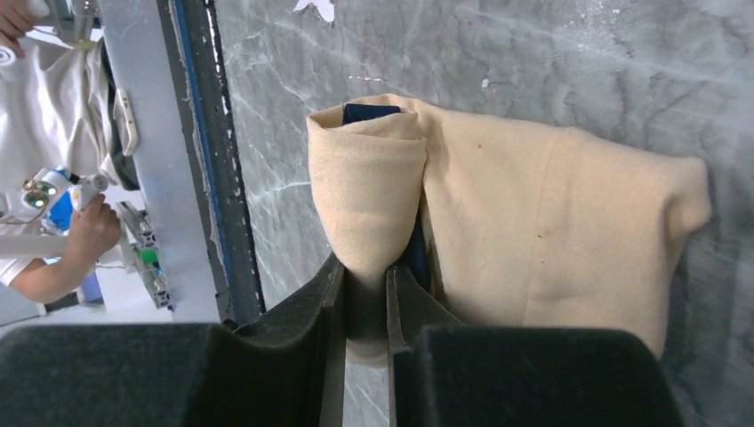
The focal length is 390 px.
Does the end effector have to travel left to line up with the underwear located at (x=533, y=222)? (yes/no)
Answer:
No.
